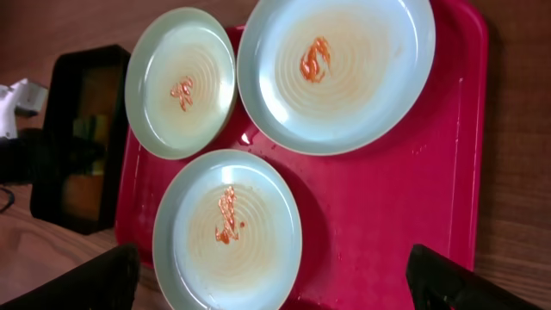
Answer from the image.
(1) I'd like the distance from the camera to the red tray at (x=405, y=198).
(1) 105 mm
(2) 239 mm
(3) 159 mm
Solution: 2
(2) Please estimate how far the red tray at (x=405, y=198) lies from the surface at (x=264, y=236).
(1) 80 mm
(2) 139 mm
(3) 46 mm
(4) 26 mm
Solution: 2
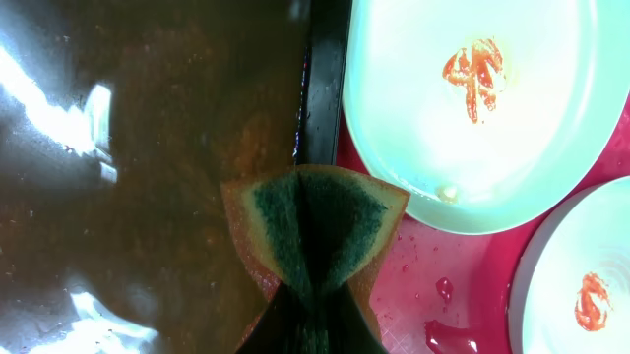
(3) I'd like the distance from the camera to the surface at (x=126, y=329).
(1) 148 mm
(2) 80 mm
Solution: 1
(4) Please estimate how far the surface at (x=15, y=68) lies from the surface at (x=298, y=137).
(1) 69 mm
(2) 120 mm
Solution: 2
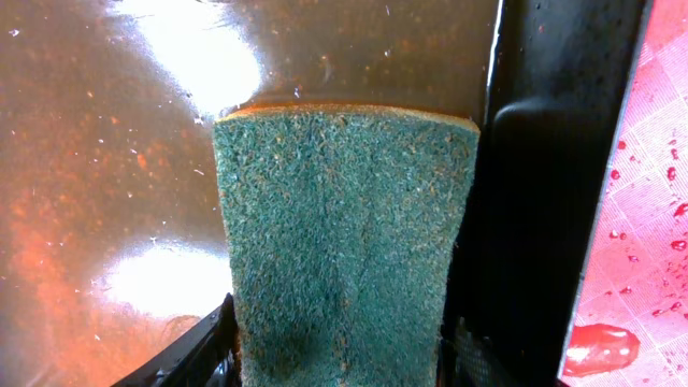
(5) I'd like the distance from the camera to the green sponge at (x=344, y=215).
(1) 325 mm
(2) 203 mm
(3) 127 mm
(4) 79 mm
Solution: 4
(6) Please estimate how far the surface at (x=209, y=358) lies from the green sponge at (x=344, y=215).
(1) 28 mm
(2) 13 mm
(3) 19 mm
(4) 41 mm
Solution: 4
